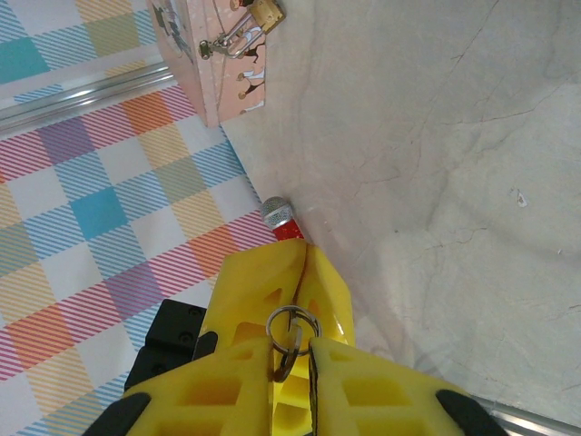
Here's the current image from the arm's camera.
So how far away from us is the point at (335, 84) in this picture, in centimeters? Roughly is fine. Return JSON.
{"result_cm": 33}
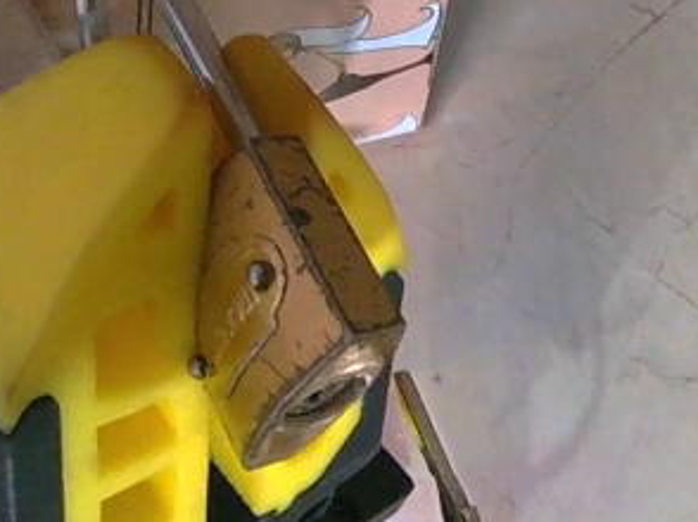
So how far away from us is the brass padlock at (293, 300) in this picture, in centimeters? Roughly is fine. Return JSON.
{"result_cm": 10}
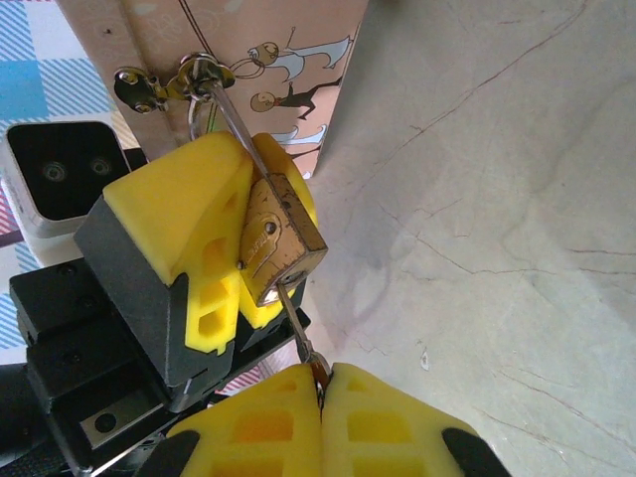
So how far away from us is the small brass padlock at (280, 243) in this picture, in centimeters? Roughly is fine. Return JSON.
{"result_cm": 10}
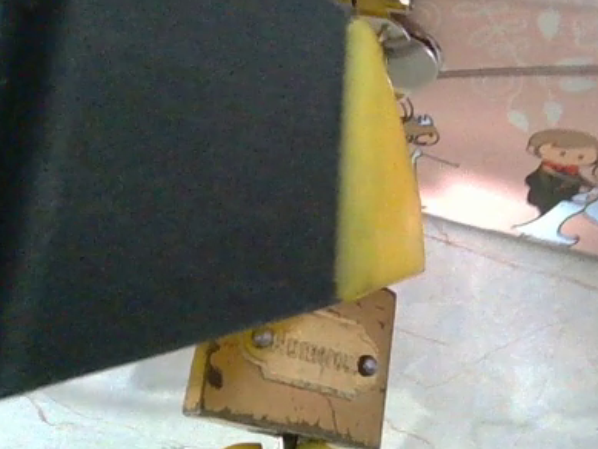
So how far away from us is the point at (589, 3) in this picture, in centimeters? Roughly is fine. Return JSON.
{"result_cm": 10}
